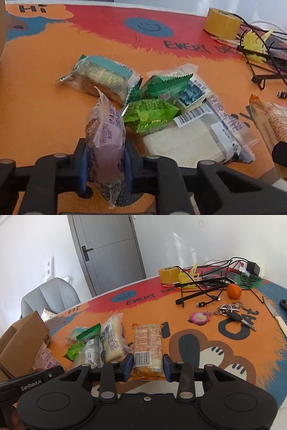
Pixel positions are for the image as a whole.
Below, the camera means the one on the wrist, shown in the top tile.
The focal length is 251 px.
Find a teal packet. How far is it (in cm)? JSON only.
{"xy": [104, 76], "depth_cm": 25.5}
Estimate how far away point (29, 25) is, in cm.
37.5
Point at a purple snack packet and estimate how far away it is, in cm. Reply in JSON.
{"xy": [107, 130], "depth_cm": 13.1}
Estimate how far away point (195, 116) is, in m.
0.188
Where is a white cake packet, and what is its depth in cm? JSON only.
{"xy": [194, 140], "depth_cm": 17.6}
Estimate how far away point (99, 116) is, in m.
0.136
